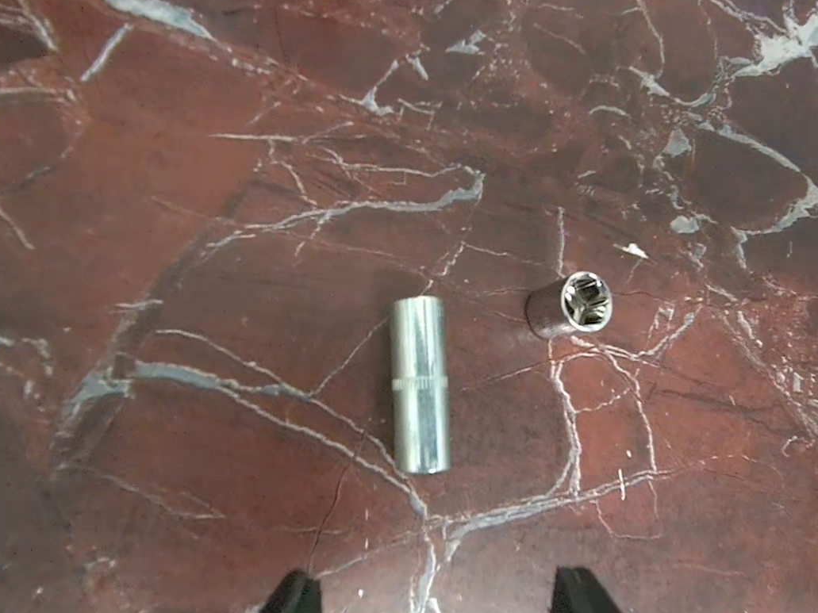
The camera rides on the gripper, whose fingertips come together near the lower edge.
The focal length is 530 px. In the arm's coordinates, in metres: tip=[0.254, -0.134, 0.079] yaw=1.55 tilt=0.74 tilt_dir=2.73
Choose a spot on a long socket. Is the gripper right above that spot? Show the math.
Long socket: pixel (419, 386)
Going straight down, the gripper lands at: (361, 517)
Gap right in the image ≈ 0.012 m
Gap up in the image ≈ 0.035 m
Image right, in the arm's axes = (cos(yaw), sin(yaw)) = (cos(1.55), sin(1.55)) = (0.021, 1.000)
Image up, in the arm's axes = (-sin(yaw), cos(yaw)) = (-1.000, 0.021)
Move = gap right × image right + gap up × image up = 0.012 × (0.021, 1.000) + 0.035 × (-1.000, 0.021) = (-0.035, 0.013) m
New position = tip + move = (0.254, -0.134) + (-0.035, 0.013) = (0.219, -0.121) m
Length of the move = √((-0.035)² + 0.013²) = 0.037 m
Lined up (within 0.02 m)? 0.037 ≥ 0.02, so no
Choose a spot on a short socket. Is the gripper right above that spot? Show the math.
Short socket: pixel (574, 307)
Going straight down, the gripper lands at: (361, 517)
Gap right in the image ≈ 0.060 m
Gap up in the image ≈ 0.057 m
Image right, in the arm's axes = (cos(yaw), sin(yaw)) = (cos(1.55), sin(1.55)) = (0.021, 1.000)
Image up, in the arm's axes = (-sin(yaw), cos(yaw)) = (-1.000, 0.021)
Move = gap right × image right + gap up × image up = 0.060 × (0.021, 1.000) + 0.057 × (-1.000, 0.021) = (-0.056, 0.061) m
New position = tip + move = (0.254, -0.134) + (-0.056, 0.061) = (0.198, -0.073) m
Length of the move = √((-0.056)² + 0.061²) = 0.083 m
Lined up (within 0.02 m)? 0.083 ≥ 0.02, so no
